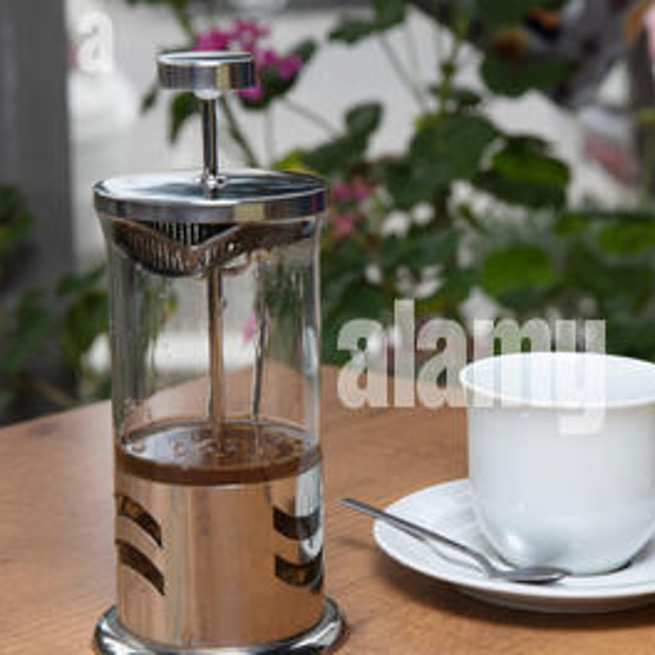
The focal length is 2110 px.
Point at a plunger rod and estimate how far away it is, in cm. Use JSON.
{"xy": [214, 284], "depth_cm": 73.8}
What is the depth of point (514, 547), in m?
0.815
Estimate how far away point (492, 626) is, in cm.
79.2
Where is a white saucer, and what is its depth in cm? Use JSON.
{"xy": [648, 574], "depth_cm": 81.4}
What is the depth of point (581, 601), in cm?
79.0
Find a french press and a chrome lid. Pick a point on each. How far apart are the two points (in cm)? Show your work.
French press: at (214, 405), depth ≈ 75.7 cm
Chrome lid: at (214, 202), depth ≈ 70.3 cm
Gap in the image plane ≈ 6.8 cm
Depth gap = 75.7 - 70.3 = 5.4 cm
Straight-line distance = sqrt(gap in the image plane^2 + depth gap^2) = sqrt(6.8^2 + 5.4^2) = 8.7 cm
